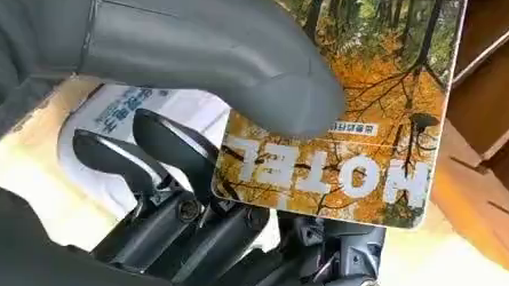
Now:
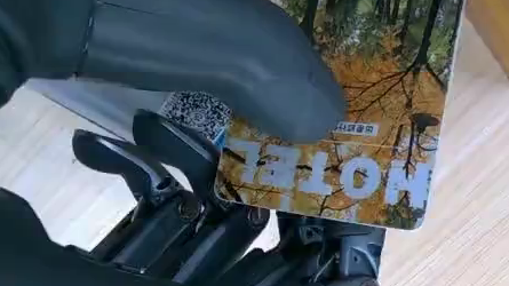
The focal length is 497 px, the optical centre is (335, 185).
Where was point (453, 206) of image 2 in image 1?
out of view
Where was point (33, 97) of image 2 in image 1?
hidden
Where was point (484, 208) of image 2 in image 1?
out of view
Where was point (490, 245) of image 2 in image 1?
out of view
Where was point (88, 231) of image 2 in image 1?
out of view
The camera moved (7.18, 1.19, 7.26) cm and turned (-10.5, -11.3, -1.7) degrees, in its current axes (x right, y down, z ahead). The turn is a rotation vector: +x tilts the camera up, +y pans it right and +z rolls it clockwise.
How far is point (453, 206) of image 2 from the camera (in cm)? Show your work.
Match in image 1: out of view, so can't triangulate
Estimated depth ≈ 24.0 cm
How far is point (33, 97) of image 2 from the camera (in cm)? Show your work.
Match in image 1: hidden, so can't triangulate
Estimated depth ≈ 16.0 cm
